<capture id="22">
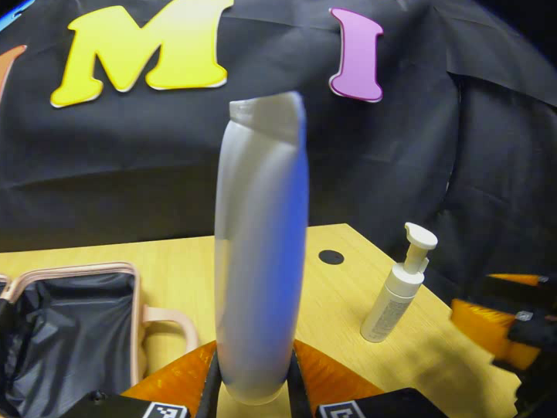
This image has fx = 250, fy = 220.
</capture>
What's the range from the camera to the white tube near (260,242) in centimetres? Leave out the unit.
7.5

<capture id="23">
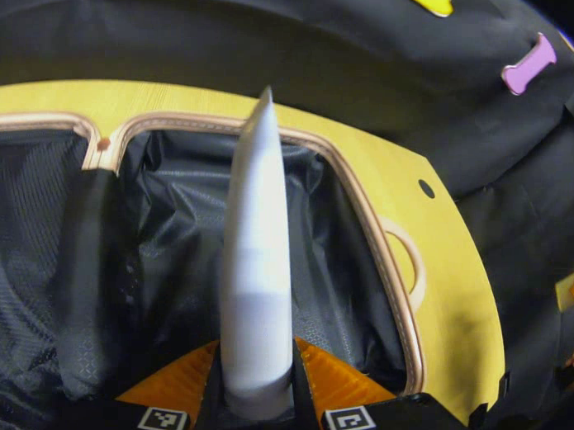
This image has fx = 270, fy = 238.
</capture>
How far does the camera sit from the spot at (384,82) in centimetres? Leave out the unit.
38.1

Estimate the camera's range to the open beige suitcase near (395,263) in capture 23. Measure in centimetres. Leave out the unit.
20.1

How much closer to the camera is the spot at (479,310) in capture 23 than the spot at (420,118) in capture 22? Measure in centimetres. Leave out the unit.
14.6

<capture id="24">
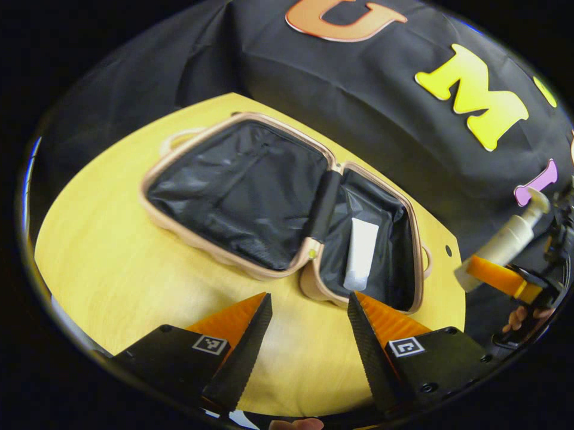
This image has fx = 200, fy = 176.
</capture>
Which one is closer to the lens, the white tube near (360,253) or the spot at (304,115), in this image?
white tube near (360,253)

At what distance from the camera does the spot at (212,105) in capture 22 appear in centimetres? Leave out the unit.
39.3

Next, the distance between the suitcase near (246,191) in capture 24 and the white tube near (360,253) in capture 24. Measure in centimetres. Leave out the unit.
21.8

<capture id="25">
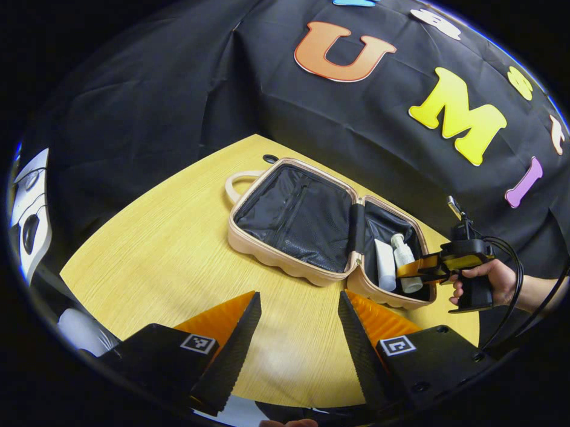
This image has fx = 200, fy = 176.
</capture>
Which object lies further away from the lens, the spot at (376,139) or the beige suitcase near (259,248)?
spot at (376,139)

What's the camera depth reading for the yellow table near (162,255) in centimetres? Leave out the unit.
24.2

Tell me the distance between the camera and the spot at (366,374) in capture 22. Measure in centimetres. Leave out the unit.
22.1

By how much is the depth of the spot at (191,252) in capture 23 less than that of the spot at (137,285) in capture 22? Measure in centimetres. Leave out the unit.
6.0

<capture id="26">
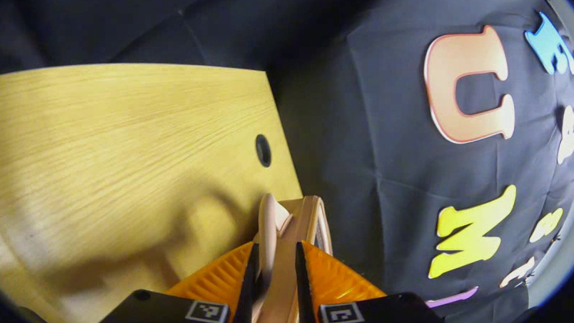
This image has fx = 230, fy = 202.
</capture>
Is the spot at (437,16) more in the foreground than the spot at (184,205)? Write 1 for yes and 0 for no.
0

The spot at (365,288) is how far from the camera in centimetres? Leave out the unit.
8.5

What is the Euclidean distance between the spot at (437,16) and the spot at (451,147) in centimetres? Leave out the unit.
32.9

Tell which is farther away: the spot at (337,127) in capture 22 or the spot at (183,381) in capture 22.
spot at (337,127) in capture 22

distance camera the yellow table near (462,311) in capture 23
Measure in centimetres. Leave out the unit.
35.3

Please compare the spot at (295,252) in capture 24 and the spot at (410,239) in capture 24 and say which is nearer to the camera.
spot at (295,252) in capture 24

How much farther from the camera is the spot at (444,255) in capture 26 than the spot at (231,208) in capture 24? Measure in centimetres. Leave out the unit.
29.1

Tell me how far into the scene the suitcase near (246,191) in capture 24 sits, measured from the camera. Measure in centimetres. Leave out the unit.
25.1

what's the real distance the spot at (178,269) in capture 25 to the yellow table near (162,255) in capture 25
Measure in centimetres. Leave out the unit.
3.8

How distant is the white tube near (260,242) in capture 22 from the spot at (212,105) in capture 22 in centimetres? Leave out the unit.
40.4

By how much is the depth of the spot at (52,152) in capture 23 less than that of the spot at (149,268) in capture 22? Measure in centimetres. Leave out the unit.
24.7

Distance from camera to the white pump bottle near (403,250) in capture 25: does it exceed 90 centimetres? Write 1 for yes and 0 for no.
0

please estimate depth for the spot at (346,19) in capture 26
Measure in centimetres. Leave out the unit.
34.4

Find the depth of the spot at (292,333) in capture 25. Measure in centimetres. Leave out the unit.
22.5

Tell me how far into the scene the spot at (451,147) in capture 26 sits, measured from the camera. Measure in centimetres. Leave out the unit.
40.7

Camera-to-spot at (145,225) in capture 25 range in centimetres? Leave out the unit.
26.1

